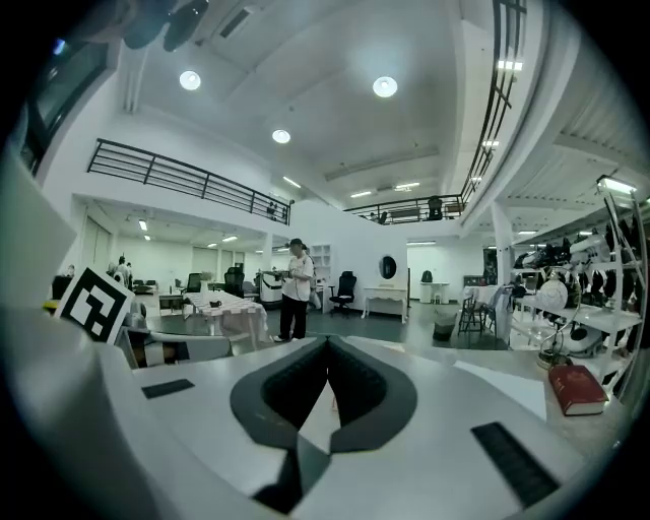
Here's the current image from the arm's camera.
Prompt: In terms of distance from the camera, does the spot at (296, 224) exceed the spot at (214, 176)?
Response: Yes.

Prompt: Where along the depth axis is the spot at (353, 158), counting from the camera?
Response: Maybe 5.79 meters.

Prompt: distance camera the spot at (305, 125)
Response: Roughly 4.13 meters.

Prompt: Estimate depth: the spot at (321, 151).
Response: 5.44 meters.

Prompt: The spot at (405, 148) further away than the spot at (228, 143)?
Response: Yes.

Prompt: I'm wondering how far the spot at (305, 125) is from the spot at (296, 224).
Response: approx 3.50 meters

